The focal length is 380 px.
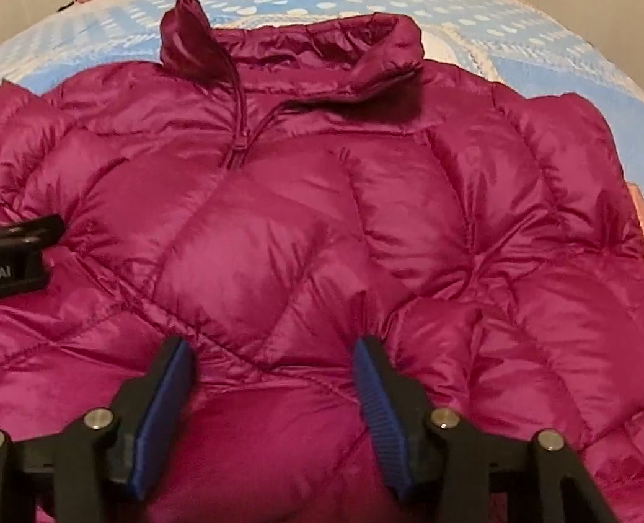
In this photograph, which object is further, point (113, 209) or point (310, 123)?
point (310, 123)

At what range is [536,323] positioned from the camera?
0.12m

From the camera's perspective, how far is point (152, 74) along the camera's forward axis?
24.8 cm

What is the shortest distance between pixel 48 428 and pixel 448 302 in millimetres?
140

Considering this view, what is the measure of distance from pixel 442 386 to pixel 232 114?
0.20 meters

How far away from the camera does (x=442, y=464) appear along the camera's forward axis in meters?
0.07

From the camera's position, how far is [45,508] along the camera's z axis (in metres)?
0.06

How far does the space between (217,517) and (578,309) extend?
13.4cm

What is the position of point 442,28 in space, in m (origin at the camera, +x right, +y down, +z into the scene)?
(0.179, -0.317, 0.436)

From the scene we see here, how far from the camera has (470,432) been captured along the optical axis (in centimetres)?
7.2

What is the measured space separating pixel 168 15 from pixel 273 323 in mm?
257

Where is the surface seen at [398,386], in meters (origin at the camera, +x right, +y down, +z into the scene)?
(0.020, 0.031, 0.091)

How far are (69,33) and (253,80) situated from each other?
24.91 inches

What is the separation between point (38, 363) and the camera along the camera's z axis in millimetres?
97

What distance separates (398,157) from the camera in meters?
0.17

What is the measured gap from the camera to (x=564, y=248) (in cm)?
14.0

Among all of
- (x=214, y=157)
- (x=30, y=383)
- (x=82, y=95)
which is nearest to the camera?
(x=30, y=383)

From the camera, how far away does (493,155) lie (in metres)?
0.16

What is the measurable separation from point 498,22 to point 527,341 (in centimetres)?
61.8

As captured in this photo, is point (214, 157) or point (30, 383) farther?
point (214, 157)

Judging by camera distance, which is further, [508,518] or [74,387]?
[74,387]

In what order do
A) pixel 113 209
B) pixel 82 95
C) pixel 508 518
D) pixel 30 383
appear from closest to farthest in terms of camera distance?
pixel 508 518, pixel 30 383, pixel 113 209, pixel 82 95

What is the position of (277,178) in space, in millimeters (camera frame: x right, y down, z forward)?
(-19, -35, 158)
